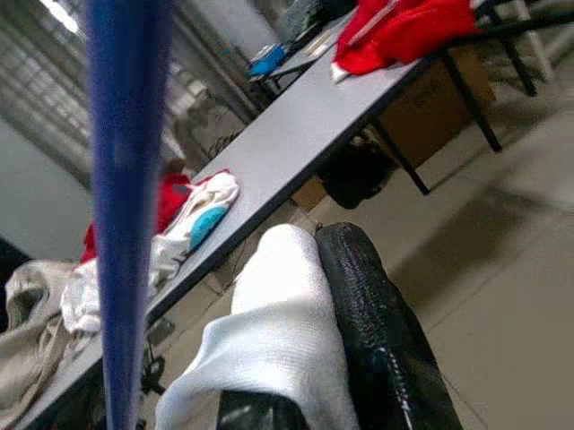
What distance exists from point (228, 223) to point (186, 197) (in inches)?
6.94

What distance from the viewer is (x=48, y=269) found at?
0.780 meters

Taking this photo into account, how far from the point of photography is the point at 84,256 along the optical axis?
0.785m

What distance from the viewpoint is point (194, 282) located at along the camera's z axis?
1.886 feet

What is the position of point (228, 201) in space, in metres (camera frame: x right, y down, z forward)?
(-0.108, -0.020, 0.654)

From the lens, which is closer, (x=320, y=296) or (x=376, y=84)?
(x=320, y=296)

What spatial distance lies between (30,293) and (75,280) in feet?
0.508

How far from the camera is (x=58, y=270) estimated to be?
2.574 feet

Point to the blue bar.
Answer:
[126, 178]

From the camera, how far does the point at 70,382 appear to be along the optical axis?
1.944 feet

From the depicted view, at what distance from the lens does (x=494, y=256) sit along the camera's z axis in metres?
1.036

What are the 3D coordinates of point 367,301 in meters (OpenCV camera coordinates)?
(0.014, 0.016, 0.065)

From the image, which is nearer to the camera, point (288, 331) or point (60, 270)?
point (288, 331)

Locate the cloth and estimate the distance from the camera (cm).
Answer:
(279, 339), 6.1 cm

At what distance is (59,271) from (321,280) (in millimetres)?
877

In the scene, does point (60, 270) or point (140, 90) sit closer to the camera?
point (140, 90)

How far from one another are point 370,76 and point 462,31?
16.5 centimetres

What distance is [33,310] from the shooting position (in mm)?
774

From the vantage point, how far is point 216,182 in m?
0.710
